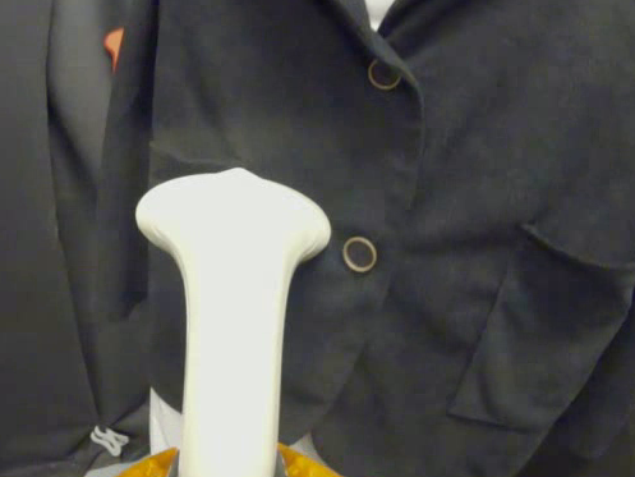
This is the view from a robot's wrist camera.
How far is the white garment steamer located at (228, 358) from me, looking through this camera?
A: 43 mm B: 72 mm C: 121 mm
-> C: 121 mm
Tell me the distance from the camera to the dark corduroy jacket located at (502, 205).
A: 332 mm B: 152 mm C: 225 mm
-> C: 225 mm
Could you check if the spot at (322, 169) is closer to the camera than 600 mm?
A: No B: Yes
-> B: Yes
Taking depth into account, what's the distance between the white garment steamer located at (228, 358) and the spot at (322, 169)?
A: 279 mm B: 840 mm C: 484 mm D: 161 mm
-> D: 161 mm
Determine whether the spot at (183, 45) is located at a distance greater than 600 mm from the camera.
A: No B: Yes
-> A: No
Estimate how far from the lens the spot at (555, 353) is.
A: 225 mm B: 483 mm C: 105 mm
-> A: 225 mm
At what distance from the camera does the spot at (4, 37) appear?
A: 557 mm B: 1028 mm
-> A: 557 mm
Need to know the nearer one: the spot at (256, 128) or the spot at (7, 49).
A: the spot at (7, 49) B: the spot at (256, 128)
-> B: the spot at (256, 128)
